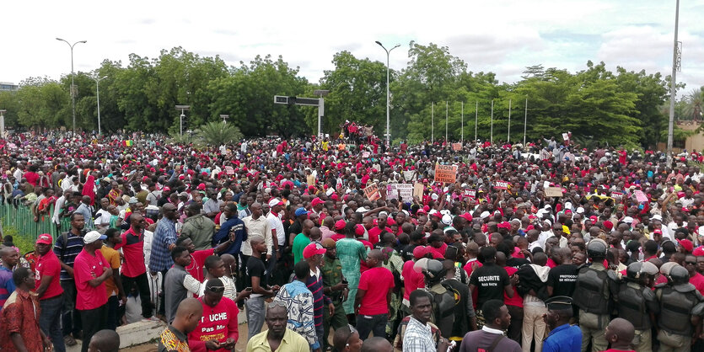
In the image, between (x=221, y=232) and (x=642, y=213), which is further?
(x=642, y=213)

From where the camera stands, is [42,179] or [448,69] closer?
[42,179]

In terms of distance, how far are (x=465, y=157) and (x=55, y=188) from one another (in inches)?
720

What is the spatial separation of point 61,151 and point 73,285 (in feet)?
82.1

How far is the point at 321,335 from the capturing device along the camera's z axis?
5844 millimetres

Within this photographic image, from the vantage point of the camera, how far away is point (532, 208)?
11.7 metres

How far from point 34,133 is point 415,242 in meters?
77.9

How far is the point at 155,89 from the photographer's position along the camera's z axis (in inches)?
2403

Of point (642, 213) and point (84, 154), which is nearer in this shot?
point (642, 213)

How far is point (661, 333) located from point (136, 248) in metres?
6.08

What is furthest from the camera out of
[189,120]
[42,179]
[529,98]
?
[189,120]

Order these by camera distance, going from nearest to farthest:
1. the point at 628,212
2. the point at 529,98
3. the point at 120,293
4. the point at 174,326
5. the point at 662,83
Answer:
the point at 174,326, the point at 120,293, the point at 628,212, the point at 529,98, the point at 662,83

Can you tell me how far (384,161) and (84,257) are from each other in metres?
16.5

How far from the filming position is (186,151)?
97.1 ft

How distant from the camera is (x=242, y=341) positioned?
23.6 feet

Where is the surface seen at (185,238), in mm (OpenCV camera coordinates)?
(-1845, 698, 6133)

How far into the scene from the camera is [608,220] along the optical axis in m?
10.4

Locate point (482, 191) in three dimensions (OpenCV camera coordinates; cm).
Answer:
(333, 40, 1408)

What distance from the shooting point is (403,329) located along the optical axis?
495 centimetres

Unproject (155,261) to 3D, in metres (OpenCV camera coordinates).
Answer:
(-2.49, 1.08, 7.00)

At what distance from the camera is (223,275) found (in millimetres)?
5355

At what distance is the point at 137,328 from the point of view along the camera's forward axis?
22.9 feet

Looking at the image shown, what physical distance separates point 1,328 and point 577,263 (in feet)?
18.9
